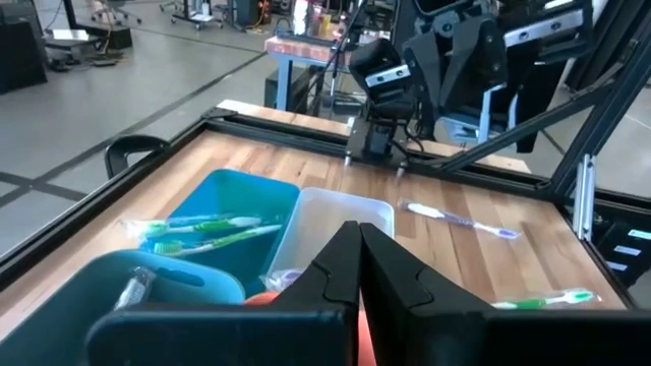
<question>Give me the range from the camera to the surface at (506, 74). (in centimeters)</question>
<answer>25.4 cm</answer>
<question>Work out how far the surface at (170, 170) is from the camera's viewpoint. (in centimeters)</question>
<answer>55.6 cm</answer>
<question>What's the camera depth reading for the surface at (66, 173)? (in centimeters)</question>
<answer>187.9 cm</answer>
<question>Camera-to-surface at (392, 295) range? (in centimeters)</question>
<answer>6.8 cm</answer>
